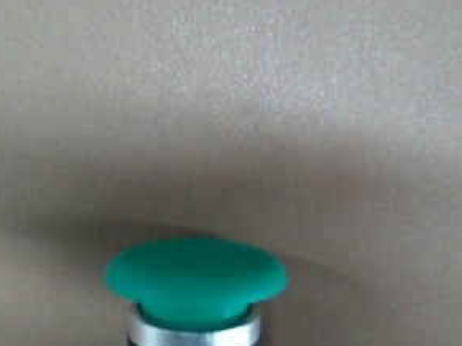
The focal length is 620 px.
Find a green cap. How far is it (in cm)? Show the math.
Location: (190, 283)
Edge pixels: (107, 284), (284, 284)
Size in the image = 284 - 107 = 177 px
Real size ≈ 3.7 cm
Distance = focal length · real size / size in the image = 620 · 3.7 / 177 = 13.0 cm
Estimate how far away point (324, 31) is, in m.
0.137
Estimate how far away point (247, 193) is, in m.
0.144
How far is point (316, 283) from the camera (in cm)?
14.7
